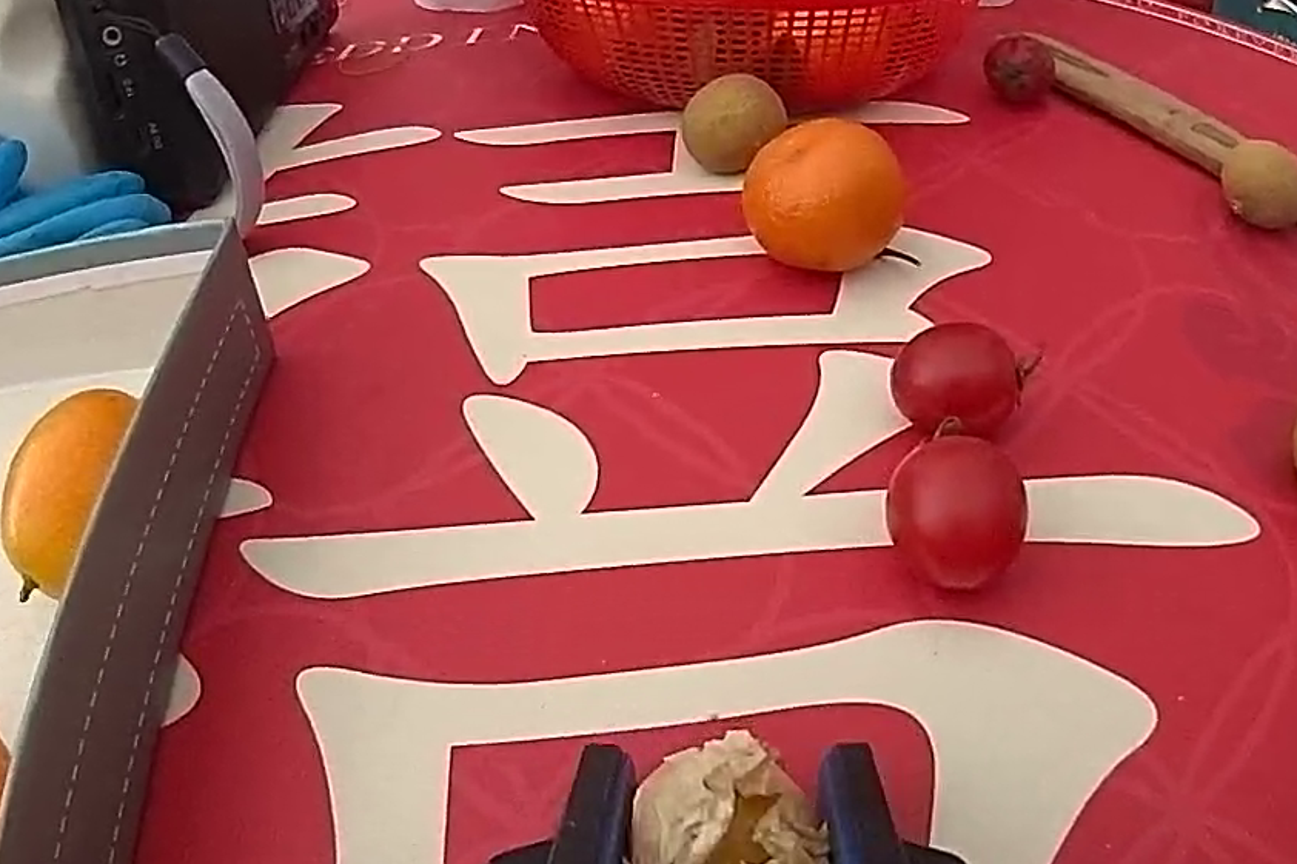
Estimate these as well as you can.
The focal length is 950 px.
is the orange fruit located at <824, 187> thinner than 7 centimetres across
yes
I'd like the distance from the camera to the orange fruit located at <824, 187>. Give it in cm. Roughly is fine. Digits only.
19
